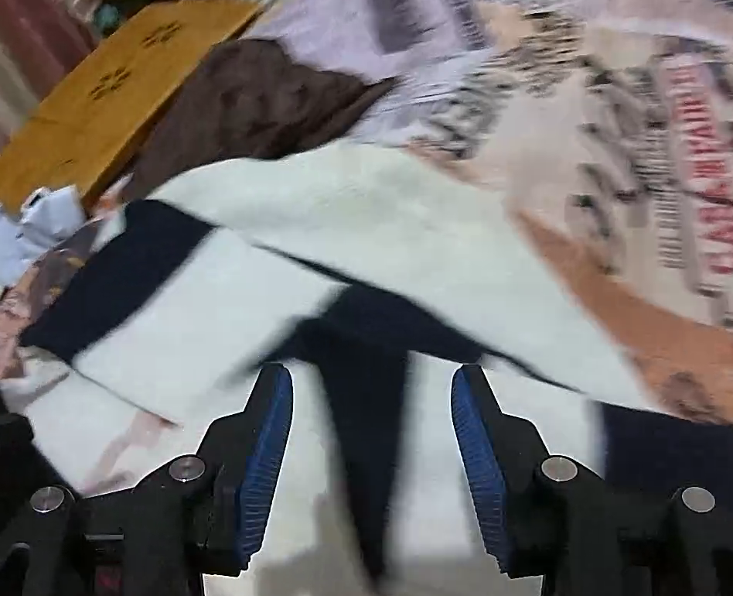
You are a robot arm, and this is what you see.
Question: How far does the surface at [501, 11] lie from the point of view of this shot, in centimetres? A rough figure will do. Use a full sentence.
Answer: Relative to the camera, the surface at [501, 11] sits at a depth of 49 centimetres.

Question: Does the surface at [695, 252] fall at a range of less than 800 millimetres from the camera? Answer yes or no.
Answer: Yes

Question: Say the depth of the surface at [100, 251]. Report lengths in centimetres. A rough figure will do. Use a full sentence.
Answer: The surface at [100, 251] appears at a camera distance of 32 centimetres.

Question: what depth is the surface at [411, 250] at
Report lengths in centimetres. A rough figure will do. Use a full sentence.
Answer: The range from the camera to the surface at [411, 250] is 31 centimetres.

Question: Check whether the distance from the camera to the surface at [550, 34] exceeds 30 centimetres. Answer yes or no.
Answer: Yes

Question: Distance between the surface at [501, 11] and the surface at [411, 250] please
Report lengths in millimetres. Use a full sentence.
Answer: distance from the surface at [501, 11] to the surface at [411, 250] is roughly 392 millimetres

